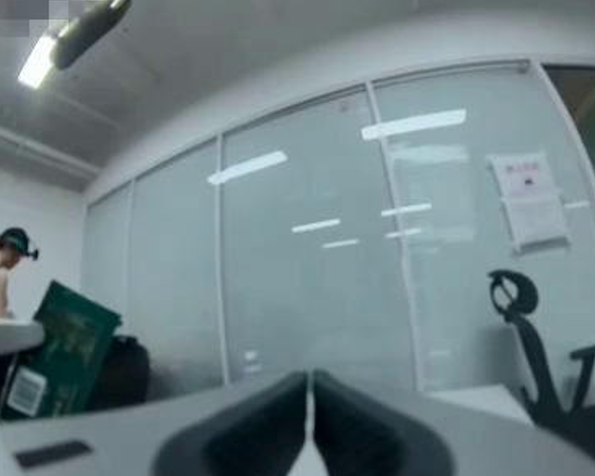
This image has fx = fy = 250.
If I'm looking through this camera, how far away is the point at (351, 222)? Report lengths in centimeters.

123.4 cm

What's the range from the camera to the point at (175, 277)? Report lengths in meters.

1.652 m

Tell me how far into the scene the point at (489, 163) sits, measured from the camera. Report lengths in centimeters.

100.5 cm

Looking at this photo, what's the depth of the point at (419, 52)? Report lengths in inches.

50.1 in

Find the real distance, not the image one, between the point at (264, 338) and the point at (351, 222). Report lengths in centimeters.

79.2 cm

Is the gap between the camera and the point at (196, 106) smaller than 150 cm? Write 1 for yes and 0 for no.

0

